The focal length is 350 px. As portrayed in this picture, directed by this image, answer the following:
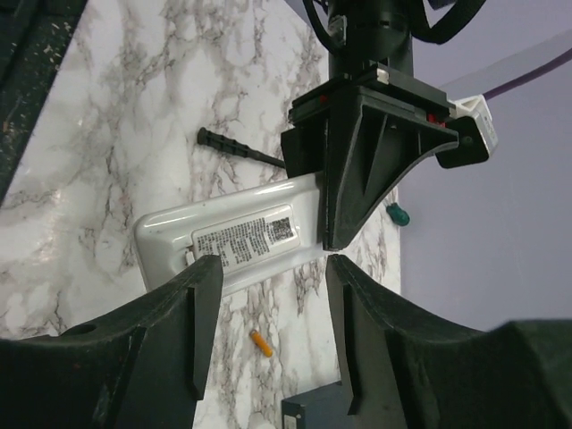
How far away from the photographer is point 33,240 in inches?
11.68

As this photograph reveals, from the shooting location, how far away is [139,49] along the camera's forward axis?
0.404 meters

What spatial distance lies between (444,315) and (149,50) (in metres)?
0.686

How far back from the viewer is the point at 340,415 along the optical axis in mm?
483

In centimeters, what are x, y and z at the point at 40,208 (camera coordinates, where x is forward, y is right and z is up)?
(30.5, -21.7, 0.7)

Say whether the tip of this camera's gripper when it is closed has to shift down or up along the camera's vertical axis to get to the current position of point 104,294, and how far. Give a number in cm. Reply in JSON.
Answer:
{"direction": "down", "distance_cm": 5.4}

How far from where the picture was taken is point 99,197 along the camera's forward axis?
1.124 feet

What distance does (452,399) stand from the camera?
1.84 inches

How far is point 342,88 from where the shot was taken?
0.197 m

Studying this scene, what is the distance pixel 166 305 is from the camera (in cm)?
8.9

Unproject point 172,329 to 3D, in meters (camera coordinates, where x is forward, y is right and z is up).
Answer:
(0.086, -0.028, -0.028)

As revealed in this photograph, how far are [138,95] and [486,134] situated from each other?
351 millimetres

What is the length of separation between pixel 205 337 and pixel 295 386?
0.422 m

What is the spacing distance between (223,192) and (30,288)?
23.2cm

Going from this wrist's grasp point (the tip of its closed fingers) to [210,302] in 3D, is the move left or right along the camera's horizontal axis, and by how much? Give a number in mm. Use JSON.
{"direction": "left", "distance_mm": 22}

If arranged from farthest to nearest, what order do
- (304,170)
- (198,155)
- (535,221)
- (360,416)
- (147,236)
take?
(535,221) > (198,155) > (304,170) > (147,236) > (360,416)

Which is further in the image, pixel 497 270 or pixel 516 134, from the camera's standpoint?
pixel 516 134

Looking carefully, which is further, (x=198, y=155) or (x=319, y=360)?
(x=319, y=360)

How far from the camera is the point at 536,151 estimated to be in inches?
26.55

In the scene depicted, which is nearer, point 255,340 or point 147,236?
point 147,236

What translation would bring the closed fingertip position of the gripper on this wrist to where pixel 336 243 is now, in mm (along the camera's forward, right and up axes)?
(42, 32, 5)

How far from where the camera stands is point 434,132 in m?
0.221

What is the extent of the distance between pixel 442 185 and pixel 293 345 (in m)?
0.520

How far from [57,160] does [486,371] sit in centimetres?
37.4

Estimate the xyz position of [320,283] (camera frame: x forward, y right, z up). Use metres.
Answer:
(0.571, 0.052, -0.109)

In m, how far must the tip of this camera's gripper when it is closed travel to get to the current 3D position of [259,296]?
0.336

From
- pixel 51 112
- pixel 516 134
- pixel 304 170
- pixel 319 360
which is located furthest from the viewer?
pixel 516 134
